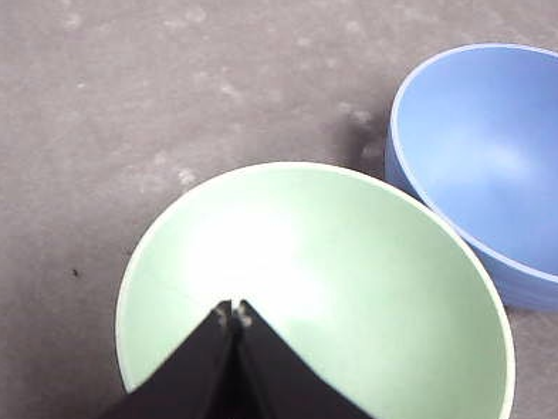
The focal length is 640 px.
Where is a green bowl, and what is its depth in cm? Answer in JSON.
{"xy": [375, 293], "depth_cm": 30.2}
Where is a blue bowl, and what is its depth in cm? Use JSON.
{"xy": [527, 147], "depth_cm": 38.2}
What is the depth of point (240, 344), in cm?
10.9
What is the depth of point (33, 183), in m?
0.37
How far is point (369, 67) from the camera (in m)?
0.45
